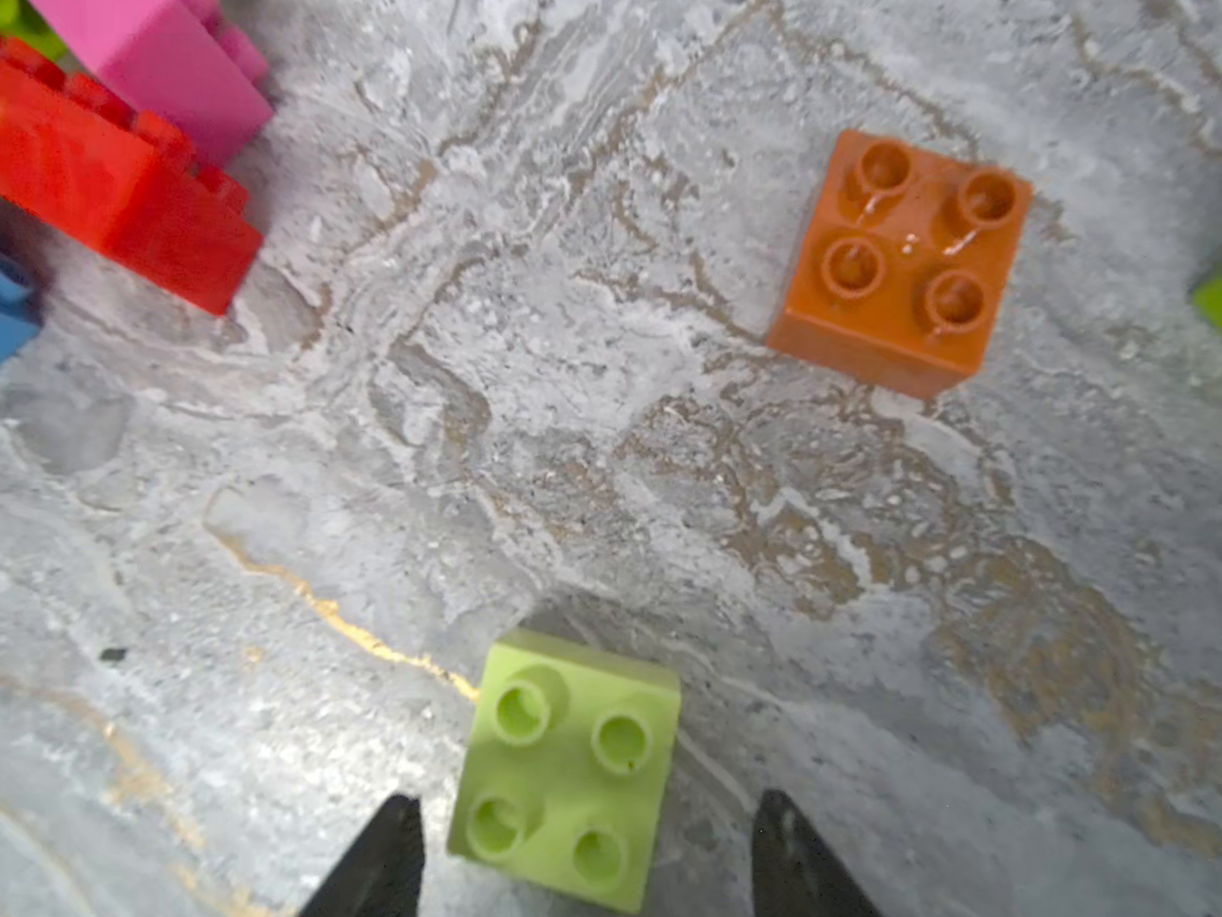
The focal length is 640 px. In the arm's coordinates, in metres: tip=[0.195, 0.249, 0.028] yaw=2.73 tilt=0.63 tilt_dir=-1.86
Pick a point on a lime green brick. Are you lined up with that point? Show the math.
Lime green brick: pixel (576, 720)
Spot straight below the gripper: (594, 833)
Offset right in the image ≈ -0.003 m
Offset up in the image ≈ 0.015 m
Image right, in the arm's axes = (cos(yaw), sin(yaw)) = (cos(2.73), sin(2.73)) = (-0.916, 0.400)
Image up, in the arm's axes = (-sin(yaw), cos(yaw)) = (-0.400, -0.916)
Move = offset right × image right + offset up × image up = -0.003 × (-0.916, 0.400) + 0.015 × (-0.400, -0.916) = (-0.003, -0.015) m
Goal = tip + move = (0.195, 0.249) + (-0.003, -0.015) = (0.192, 0.234) m
Distance to move = √((-0.003)² + (-0.015)²) = 0.015 m
Lined up (within 0.02 m)? 0.015 < 0.02, so yes
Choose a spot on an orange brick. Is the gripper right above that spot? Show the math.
Orange brick: pixel (912, 241)
Spot straight below the gripper: (594, 833)
Offset right in the image ≈ 0.051 m
Offset up in the image ≈ 0.086 m
Image right, in the arm's axes = (cos(yaw), sin(yaw)) = (cos(2.73), sin(2.73)) = (-0.916, 0.400)
Image up, in the arm's axes = (-sin(yaw), cos(yaw)) = (-0.400, -0.916)
Move = offset right × image right + offset up × image up = 0.051 × (-0.916, 0.400) + 0.086 × (-0.400, -0.916) = (-0.081, -0.058) m
Goal = tip + move = (0.195, 0.249) + (-0.081, -0.058) = (0.114, 0.191) m
Distance to move = √((-0.081)² + (-0.058)²) = 0.100 m
Lined up (within 0.02 m)? 0.100 ≥ 0.02, so no
